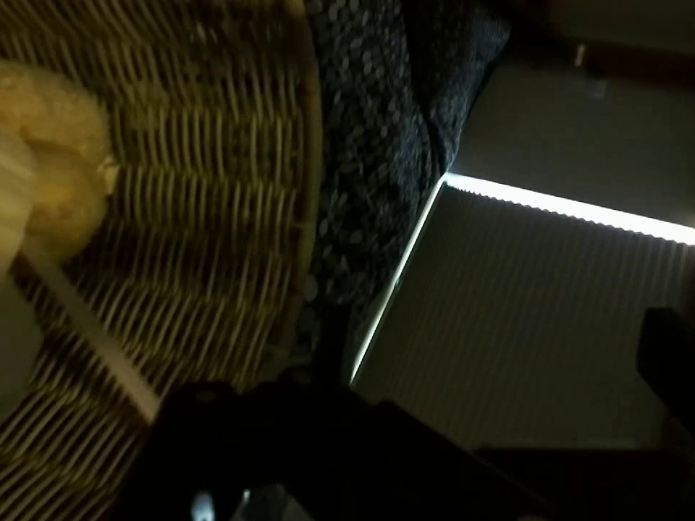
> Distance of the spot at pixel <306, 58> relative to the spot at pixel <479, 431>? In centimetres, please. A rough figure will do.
approx. 87 cm
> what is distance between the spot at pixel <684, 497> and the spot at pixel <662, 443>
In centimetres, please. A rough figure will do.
approx. 97 cm
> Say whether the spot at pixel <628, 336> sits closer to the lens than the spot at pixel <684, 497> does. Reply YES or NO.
NO
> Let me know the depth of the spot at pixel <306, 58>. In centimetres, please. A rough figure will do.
approx. 24 cm
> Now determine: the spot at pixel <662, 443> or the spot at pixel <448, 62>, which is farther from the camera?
the spot at pixel <448, 62>
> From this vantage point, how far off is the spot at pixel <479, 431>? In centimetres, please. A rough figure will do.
approx. 96 cm
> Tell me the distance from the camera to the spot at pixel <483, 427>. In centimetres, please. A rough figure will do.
approx. 96 cm
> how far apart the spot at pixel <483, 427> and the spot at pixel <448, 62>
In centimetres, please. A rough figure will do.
approx. 72 cm
